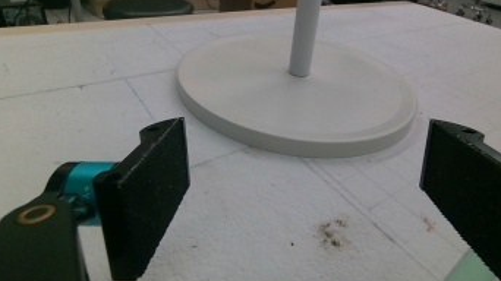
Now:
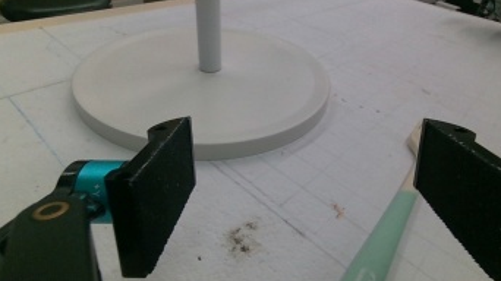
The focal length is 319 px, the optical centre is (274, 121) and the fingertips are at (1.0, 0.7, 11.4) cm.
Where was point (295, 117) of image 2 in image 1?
[382, 128]
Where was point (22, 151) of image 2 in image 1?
[137, 124]
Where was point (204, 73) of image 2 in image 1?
[293, 77]
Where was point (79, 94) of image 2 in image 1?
[184, 83]
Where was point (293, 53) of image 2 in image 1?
[378, 68]
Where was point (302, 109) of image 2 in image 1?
[389, 121]
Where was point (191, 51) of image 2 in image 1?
[279, 56]
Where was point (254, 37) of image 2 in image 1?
[338, 49]
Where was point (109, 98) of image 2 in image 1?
[209, 89]
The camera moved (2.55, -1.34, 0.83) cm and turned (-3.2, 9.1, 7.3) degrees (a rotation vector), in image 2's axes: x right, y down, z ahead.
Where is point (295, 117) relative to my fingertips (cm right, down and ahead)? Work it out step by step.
Same point in image 1: (382, 128)
Lens distortion: small
With the camera's turn undone = (382, 128) rotated by (3.2, -9.1, -7.3) degrees = (327, 100)
Shift in x = 327 - 295 = 32 px
Pixels from centre = 327 - 274 = 53 px
Depth = (focal length · move right - pixels from centre · move ahead) / shift = (319 · 2.55 - 53 · 0.83) / 32 = (813.45 - 43.99) / 32 = 769.46 / 32 = 24.0 cm
Right of the camera = (x - centre x) · depth / focal length = (295 - 274) · 24.0 / 319 = 1.6 cm
Down from the camera = (y - centre y) · depth / focal length = (117 - 121) · 24.0 / 319 = -0.3 cm
Offset = (right, down, depth) - fingertips = (1.6, -0.3, 24.0) - (1.0, 0.7, 11.4) = (0.6, -1.0, 12.6) cm
Between the fingers? no
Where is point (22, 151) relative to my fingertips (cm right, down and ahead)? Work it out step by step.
Same point in image 1: (137, 124)
Lens distortion: small
With the camera's turn undone = (137, 124) rotated by (3.2, -9.1, -7.3) degrees = (73, 128)
Shift in x = 73 - 22 = 51 px
Pixels from centre = 73 - 274 = -201 px
Depth = (focal length · move right - pixels from centre · move ahead) / shift = (319 · 2.55 - (-201) · 0.83) / 51 = (813.45 - (-166.83)) / 51 = 980.28 / 51 = 19.2 cm
Right of the camera = (x - centre x) · depth / focal length = (22 - 274) · 19.2 / 319 = -15.2 cm
Down from the camera = (y - centre y) · depth / focal length = (151 - 121) · 19.2 / 319 = 1.8 cm
Offset = (right, down, depth) - fingertips = (-15.2, 1.8, 19.2) - (1.0, 0.7, 11.4) = (-16.2, 1.1, 7.8) cm
Between the fingers? no
